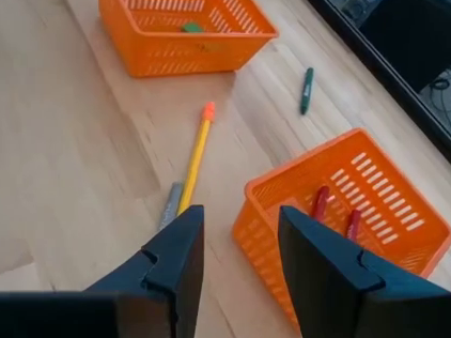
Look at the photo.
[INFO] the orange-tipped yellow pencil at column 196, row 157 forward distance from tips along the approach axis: 16.5 centimeters.
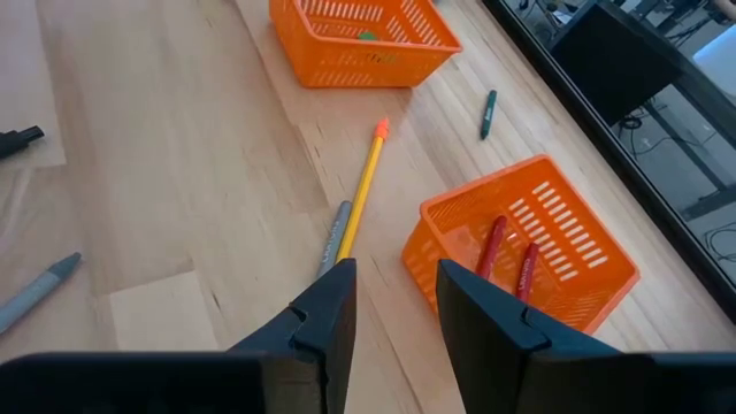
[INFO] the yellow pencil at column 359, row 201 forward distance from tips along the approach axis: 15.4 centimeters.
